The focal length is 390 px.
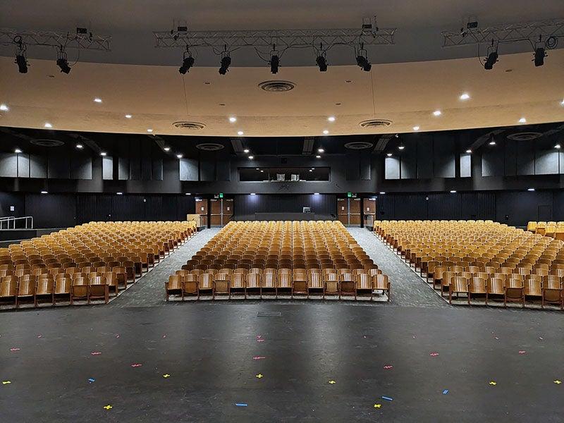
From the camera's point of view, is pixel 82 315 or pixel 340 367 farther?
pixel 82 315

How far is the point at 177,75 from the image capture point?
9.18 m

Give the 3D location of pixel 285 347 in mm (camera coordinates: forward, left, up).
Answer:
(5355, -53, -1845)

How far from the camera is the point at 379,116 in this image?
13.8 m

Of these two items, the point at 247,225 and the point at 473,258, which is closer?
the point at 473,258

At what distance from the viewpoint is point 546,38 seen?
7398 mm

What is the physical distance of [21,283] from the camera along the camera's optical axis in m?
7.90

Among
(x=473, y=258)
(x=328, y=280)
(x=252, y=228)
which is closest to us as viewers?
(x=328, y=280)

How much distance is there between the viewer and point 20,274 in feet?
28.6

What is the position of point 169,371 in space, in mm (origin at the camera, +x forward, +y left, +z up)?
(4605, 1315, -1867)

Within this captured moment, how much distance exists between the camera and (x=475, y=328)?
6.03m

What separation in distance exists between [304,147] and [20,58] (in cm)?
1649

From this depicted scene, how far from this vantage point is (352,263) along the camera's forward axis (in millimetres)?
9648

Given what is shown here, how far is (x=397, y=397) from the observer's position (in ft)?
13.1

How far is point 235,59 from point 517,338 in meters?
7.31

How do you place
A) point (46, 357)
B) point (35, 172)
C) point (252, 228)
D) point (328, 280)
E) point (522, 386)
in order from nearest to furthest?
point (522, 386) < point (46, 357) < point (328, 280) < point (252, 228) < point (35, 172)

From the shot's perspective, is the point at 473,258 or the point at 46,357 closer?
the point at 46,357

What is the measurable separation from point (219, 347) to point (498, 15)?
7.29 meters

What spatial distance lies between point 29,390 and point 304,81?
8.10 metres

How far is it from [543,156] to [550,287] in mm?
15705

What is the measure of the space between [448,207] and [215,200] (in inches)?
584

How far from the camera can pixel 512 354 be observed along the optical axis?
5020mm

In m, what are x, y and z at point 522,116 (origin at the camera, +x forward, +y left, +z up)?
(13.71, -8.38, 3.30)
